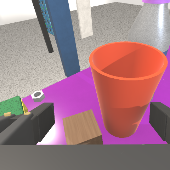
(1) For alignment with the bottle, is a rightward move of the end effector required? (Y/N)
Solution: Y
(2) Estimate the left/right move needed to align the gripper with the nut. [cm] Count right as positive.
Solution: -10.9
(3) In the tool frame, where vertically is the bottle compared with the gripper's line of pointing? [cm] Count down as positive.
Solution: -9.2
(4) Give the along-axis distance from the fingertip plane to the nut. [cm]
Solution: 8.8
